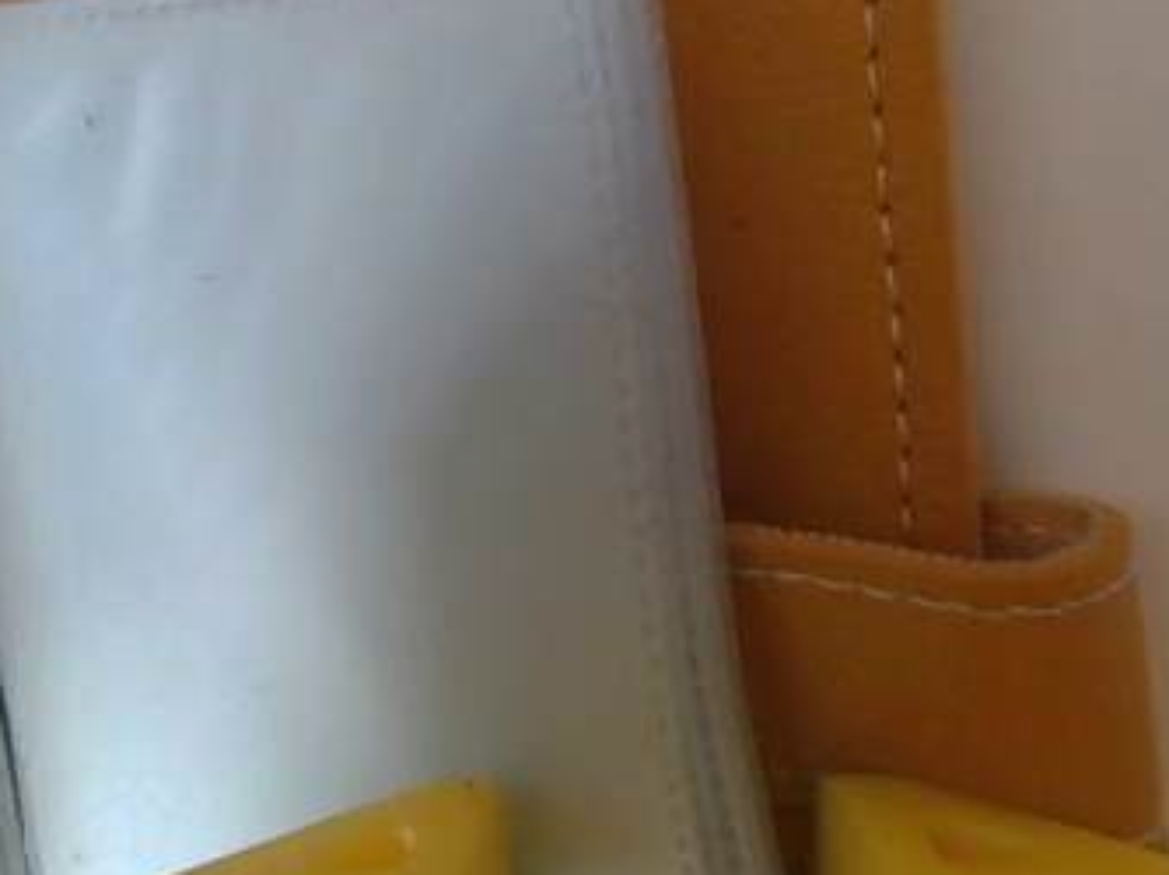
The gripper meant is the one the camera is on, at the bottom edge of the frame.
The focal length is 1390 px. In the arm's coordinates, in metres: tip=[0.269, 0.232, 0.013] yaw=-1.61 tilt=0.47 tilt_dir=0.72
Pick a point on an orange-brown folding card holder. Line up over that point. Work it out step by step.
Orange-brown folding card holder: at (939, 628)
Where the gripper would land: (670, 846)
Gap right in the image ~ 0.018 m
Gap up in the image ~ 0.019 m
Image right, in the arm's axes = (cos(yaw), sin(yaw)) = (cos(-1.61), sin(-1.61)) = (-0.039, -0.999)
Image up, in the arm's axes = (-sin(yaw), cos(yaw)) = (0.999, -0.039)
Move = gap right * image right + gap up * image up = 0.018 * (-0.039, -0.999) + 0.019 * (0.999, -0.039) = (0.018, -0.019) m
Target = tip + move = (0.269, 0.232) + (0.018, -0.019) = (0.287, 0.213) m
Length of the move = sqrt(0.018**2 + (-0.019)**2) = 0.026 m
Lined up to begin with (within 0.02 m)? 0.026 >= 0.02, so no
